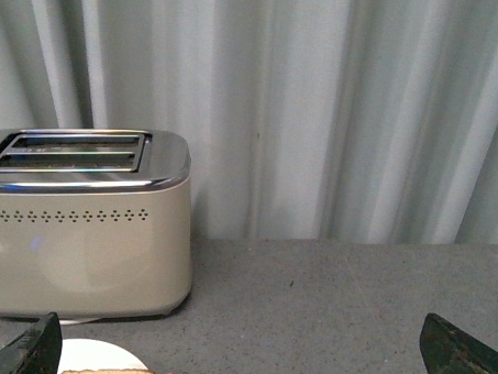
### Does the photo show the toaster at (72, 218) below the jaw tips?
No.

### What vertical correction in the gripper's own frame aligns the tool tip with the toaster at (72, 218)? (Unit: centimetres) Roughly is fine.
You'd move 14 cm down.

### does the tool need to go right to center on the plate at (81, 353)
no

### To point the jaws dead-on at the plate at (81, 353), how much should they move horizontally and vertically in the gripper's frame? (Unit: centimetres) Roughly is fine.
You'd move 13 cm left and 27 cm down.

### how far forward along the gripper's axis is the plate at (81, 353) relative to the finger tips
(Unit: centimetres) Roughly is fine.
25 cm ahead.

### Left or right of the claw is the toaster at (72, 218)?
I'm going with left.

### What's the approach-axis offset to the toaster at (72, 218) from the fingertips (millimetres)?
Approximately 296 mm.

